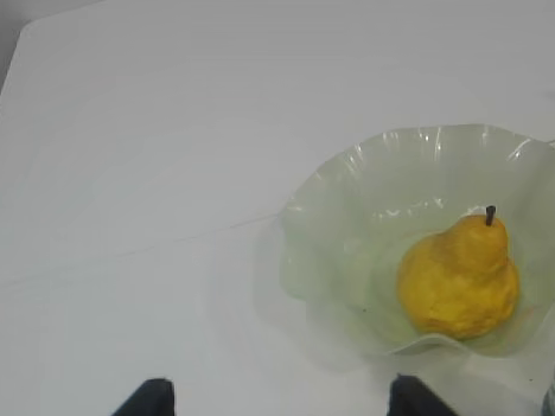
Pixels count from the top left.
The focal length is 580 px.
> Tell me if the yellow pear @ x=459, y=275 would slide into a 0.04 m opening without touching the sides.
No
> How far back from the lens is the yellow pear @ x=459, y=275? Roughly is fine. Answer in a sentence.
The depth is 0.35 m.
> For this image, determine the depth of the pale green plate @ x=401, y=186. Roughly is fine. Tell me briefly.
Maybe 0.47 m.
